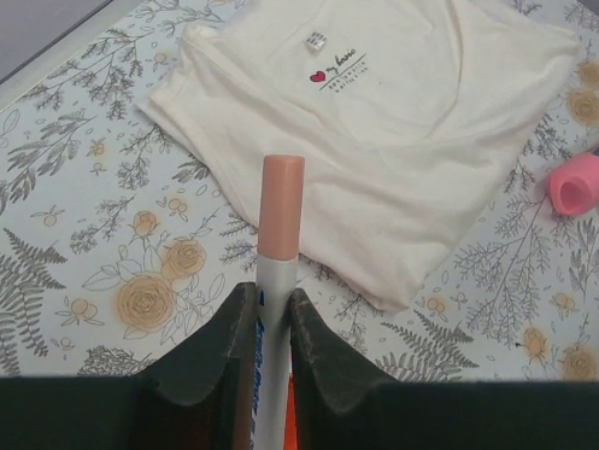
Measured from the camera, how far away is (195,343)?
94 mm

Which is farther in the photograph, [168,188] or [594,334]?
[594,334]

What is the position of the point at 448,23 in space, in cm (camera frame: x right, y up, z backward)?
(13.0, 17.5, -42.2)

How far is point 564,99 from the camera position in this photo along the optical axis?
1.482 feet

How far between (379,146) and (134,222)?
192mm

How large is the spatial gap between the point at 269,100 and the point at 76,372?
231 mm

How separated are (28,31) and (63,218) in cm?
16.1

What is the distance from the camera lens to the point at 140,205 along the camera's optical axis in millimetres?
341

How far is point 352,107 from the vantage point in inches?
15.00

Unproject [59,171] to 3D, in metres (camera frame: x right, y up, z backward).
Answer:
(-0.176, 0.039, -0.338)

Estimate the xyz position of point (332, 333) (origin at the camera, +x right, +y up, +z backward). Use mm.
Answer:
(7, -23, -100)

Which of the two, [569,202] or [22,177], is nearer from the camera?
[22,177]

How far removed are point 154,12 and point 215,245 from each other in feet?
0.699

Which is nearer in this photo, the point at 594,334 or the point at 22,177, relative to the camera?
the point at 22,177

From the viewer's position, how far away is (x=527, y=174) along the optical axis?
415mm

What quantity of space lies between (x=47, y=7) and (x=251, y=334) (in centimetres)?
37.2

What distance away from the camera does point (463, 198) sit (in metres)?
0.360

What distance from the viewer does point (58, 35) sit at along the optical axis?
39.0cm

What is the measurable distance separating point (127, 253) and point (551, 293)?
1.073 feet

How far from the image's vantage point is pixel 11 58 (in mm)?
366

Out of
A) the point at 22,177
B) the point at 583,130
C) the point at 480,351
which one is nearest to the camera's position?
the point at 22,177

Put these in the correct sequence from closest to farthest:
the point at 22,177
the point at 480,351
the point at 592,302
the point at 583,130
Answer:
1. the point at 22,177
2. the point at 480,351
3. the point at 592,302
4. the point at 583,130

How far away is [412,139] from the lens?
1.239 ft
